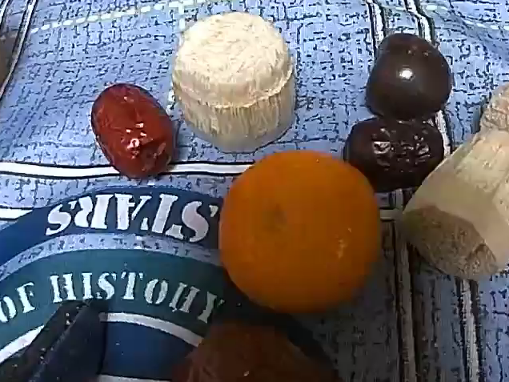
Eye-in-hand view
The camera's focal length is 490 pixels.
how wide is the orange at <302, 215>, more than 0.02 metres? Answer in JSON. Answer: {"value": true}
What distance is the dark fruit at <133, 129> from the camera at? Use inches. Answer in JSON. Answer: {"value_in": 4.9}
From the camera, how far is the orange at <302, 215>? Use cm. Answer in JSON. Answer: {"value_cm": 9.6}
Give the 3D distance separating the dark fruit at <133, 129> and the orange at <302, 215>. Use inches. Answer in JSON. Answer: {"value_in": 2.2}
